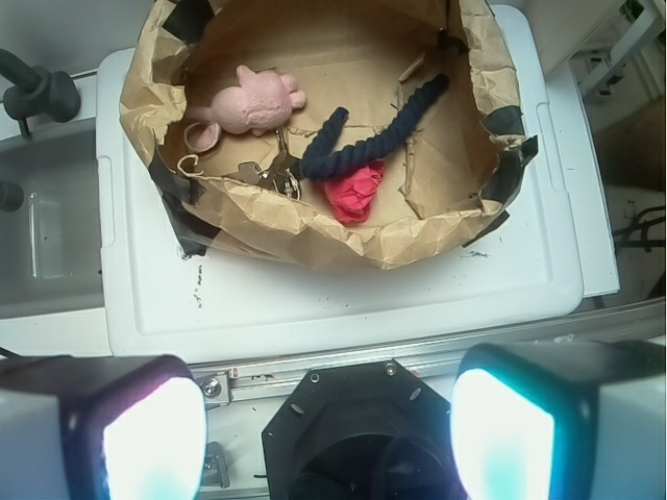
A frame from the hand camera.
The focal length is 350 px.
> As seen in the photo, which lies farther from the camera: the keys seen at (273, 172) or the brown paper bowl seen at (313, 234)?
keys
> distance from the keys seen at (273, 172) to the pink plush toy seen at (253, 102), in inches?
2.3
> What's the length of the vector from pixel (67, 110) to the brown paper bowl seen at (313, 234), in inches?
11.8
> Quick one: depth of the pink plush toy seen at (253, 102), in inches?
10.7
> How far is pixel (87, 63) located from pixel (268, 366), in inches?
13.6
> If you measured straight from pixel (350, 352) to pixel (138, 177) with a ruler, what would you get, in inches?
9.5
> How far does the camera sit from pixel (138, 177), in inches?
11.9
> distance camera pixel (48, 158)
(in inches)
12.3
